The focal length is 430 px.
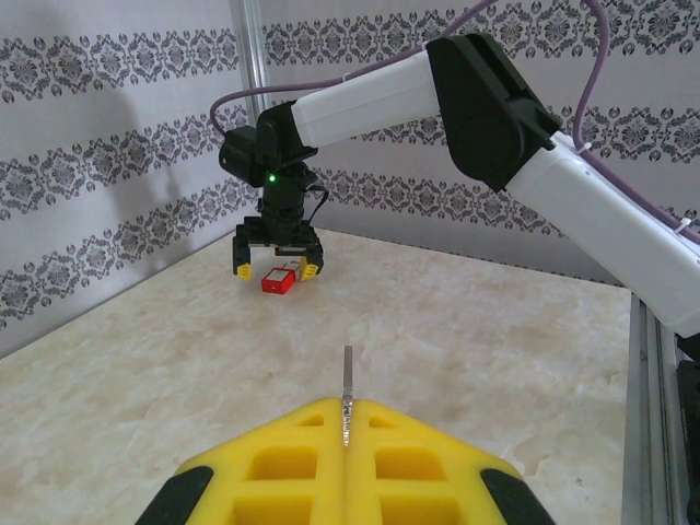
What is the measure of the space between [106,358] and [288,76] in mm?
589

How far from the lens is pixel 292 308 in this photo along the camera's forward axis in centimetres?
62.7

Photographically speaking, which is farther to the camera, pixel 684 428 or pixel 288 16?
pixel 288 16

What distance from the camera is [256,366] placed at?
0.522 meters

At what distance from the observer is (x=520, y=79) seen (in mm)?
389

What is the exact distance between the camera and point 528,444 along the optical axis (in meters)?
0.402

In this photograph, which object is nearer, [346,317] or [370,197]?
[346,317]

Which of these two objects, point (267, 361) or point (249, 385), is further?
point (267, 361)

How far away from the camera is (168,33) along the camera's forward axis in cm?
69.0

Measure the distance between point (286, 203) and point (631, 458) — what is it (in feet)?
1.506

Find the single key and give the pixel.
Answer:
(348, 393)

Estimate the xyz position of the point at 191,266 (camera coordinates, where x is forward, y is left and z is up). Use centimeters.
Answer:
(76.6, 26.8, 0.0)

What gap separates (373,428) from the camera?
0.258 feet

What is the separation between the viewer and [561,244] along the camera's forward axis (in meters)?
0.699

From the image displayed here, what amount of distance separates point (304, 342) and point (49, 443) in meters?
0.291

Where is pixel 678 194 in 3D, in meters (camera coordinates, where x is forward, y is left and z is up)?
(0.587, -0.464, 0.099)

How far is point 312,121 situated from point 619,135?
0.436m

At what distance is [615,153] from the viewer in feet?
1.983
